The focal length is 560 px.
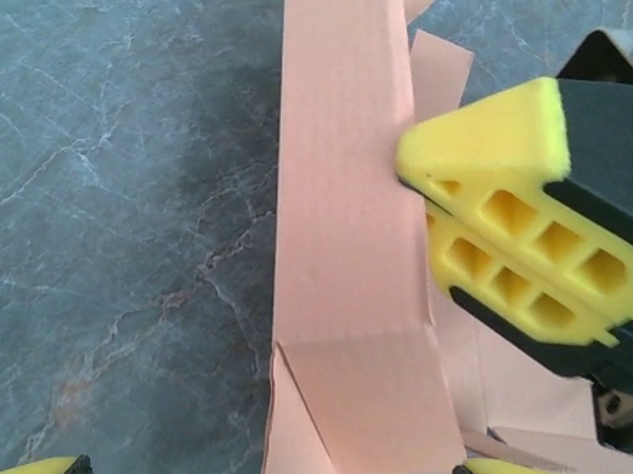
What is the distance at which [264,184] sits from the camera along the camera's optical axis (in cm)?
22.9

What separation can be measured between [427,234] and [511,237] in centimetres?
2.1

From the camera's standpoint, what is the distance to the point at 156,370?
6.85 inches

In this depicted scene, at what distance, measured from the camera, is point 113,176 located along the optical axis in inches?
7.72

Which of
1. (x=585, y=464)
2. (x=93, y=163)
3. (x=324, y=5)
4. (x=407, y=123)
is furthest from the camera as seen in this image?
(x=585, y=464)

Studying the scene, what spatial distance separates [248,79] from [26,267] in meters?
0.128

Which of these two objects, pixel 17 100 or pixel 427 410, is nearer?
pixel 427 410

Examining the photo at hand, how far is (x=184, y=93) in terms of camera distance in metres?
0.228

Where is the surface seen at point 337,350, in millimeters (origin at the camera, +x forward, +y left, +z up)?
(121, -4, -25)

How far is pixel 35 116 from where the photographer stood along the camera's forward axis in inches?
7.52

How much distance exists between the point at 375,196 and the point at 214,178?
97mm

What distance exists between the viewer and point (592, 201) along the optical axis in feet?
0.393

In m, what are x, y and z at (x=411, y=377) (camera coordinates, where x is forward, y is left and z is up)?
(0.124, -0.021, -0.031)

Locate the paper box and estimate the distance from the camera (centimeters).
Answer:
(347, 189), 13.9 centimeters

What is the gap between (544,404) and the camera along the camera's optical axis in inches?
9.55

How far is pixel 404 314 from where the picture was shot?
0.121 metres

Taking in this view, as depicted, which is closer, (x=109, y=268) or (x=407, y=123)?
(x=407, y=123)

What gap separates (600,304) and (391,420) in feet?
0.178
